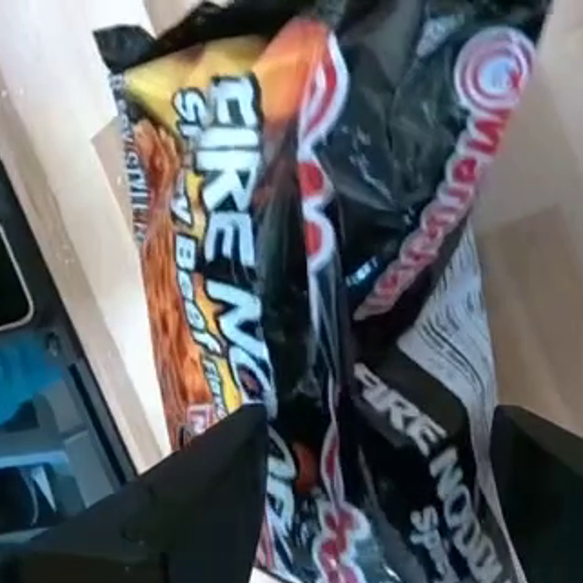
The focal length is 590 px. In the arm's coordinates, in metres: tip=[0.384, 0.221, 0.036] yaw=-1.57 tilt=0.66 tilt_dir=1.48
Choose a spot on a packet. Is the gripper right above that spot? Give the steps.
Packet: pixel (315, 115)
Going straight down, the gripper lands at: (384, 429)
Gap right in the image ≈ -0.004 m
Gap up in the image ≈ 0.055 m
Image right, in the arm's axes = (cos(yaw), sin(yaw)) = (cos(-1.57), sin(-1.57)) = (0.001, -1.000)
Image up, in the arm's axes = (-sin(yaw), cos(yaw)) = (1.000, 0.001)
Move = gap right × image right + gap up × image up = -0.004 × (0.001, -1.000) + 0.055 × (1.000, 0.001) = (0.055, 0.004) m
Goal = tip + move = (0.384, 0.221) + (0.055, 0.004) = (0.439, 0.225) m
Length of the move = √(0.055² + 0.004²) = 0.055 m
Lined up (within 0.02 m)? 0.055 ≥ 0.02, so no
